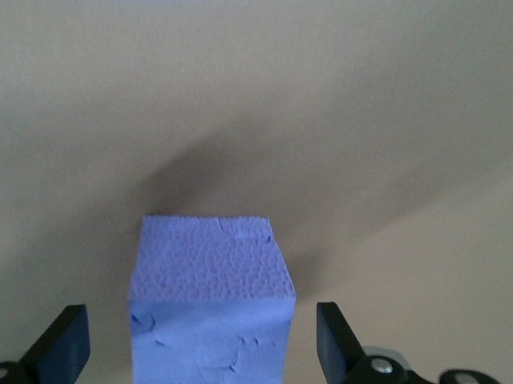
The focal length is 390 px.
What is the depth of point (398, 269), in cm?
20.9
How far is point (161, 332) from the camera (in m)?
0.13
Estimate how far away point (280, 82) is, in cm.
16.6
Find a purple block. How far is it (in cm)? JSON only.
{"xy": [212, 296], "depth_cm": 12.7}
